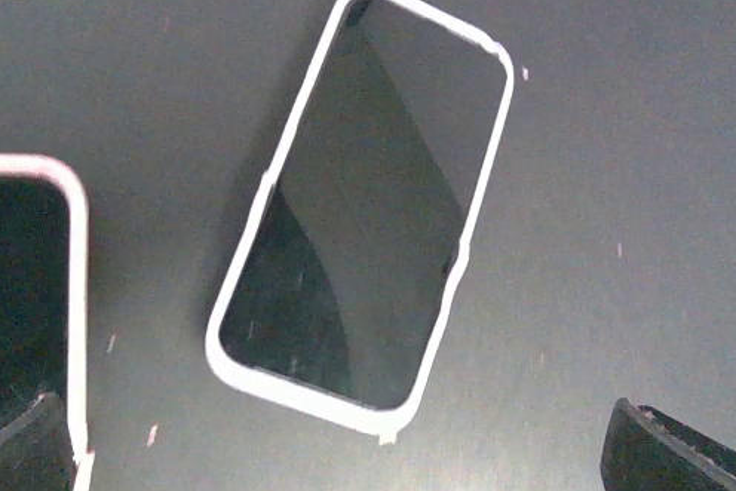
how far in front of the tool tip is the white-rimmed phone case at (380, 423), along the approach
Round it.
~8 centimeters.
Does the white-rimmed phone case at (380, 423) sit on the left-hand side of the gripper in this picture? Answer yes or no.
No.
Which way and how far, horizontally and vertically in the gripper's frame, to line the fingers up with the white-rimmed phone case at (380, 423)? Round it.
Right 1 centimeter / down 8 centimeters.
